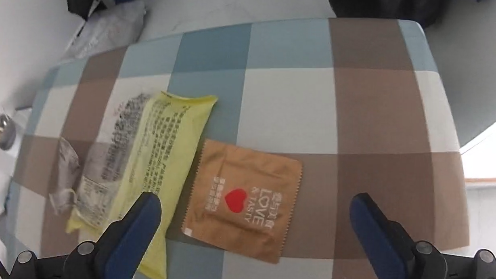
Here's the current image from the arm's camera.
How wide is the brown packet seen at (243, 195), so I know how far to open the claw, in mm? Answer in JSON.
Answer:
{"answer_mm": 62}
For the log: distance between the matt woven checked cloth seen at (339, 95) and the brown packet seen at (243, 195), in mm? Answer in JSON.
Answer:
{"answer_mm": 89}
